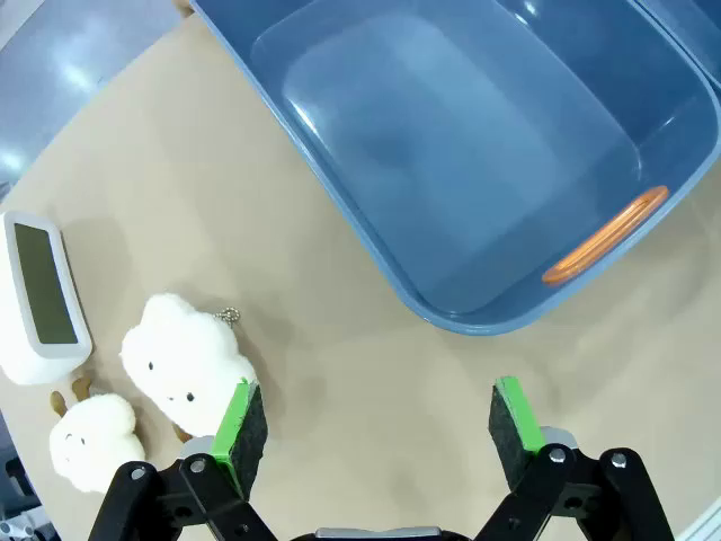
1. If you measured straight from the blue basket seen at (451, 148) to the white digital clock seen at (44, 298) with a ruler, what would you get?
31.2 cm
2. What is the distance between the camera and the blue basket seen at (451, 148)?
24.8 cm
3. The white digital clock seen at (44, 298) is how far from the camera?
24.3 cm
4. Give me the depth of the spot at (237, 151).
27.8 cm
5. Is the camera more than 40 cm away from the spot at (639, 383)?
No
